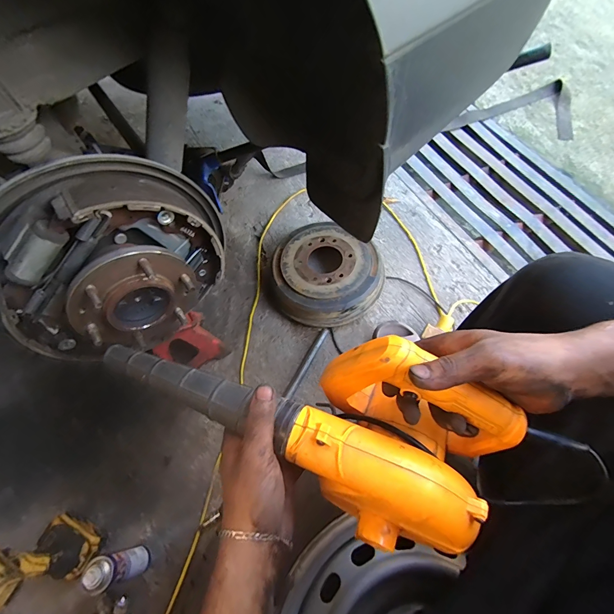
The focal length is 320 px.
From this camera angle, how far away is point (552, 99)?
4.403 feet

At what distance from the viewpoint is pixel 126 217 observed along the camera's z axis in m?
0.427

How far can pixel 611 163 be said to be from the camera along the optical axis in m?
1.167

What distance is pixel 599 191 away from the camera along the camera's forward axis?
3.698ft

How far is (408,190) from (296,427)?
3.336ft

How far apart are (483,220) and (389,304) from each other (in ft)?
1.432

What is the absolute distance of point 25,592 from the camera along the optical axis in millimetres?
631

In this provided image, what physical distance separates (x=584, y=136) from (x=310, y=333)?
4.397 ft

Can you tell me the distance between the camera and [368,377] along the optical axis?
0.933 feet

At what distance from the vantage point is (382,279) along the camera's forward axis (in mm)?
899

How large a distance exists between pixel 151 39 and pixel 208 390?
0.518m

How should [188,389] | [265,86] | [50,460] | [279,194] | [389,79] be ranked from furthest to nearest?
[279,194] → [50,460] → [265,86] → [389,79] → [188,389]

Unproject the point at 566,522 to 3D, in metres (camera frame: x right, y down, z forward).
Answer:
(0.242, 0.201, 0.303)

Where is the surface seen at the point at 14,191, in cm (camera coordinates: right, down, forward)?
(-32.2, -12.7, 35.7)

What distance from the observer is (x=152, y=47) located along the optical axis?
1.579ft

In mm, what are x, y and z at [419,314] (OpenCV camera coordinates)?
(309, 22, 896)

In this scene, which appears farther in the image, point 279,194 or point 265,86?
point 279,194

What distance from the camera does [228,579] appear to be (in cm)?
22.3

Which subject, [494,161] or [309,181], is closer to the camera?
[309,181]

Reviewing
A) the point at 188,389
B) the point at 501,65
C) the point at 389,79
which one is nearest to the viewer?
the point at 188,389

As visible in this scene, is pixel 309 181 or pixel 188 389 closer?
pixel 188 389

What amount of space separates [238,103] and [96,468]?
86.6cm

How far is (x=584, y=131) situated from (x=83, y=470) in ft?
6.536
